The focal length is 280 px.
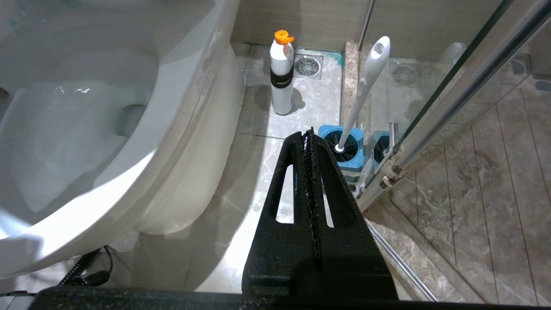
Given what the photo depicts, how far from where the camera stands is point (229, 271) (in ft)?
2.12

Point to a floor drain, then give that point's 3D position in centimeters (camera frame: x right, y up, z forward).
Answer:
(306, 66), at (10.1, 28.6, 89.2)

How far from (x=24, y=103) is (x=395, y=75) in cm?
61.4

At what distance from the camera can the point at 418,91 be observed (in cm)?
34.3

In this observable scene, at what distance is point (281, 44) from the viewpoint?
0.61 metres

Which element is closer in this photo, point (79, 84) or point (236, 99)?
point (79, 84)

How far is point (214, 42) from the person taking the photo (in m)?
0.43

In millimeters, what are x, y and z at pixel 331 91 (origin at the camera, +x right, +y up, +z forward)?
(173, 195, 850)

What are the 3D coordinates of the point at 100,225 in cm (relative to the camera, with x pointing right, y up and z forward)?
(-20.5, -8.3, 32.0)

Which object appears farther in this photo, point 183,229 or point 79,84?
point 183,229

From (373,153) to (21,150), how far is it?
1.957 ft

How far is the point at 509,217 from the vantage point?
2.159ft

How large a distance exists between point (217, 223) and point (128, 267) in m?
0.23

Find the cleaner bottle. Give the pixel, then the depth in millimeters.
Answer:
(282,73), 662 millimeters

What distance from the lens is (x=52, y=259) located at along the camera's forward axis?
303 millimetres

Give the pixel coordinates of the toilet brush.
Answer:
(366,81)

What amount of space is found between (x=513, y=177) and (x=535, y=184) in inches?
2.18

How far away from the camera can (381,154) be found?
46.5 centimetres

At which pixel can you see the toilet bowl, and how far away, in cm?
[86,142], 53.0 cm

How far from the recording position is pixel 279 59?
628 mm
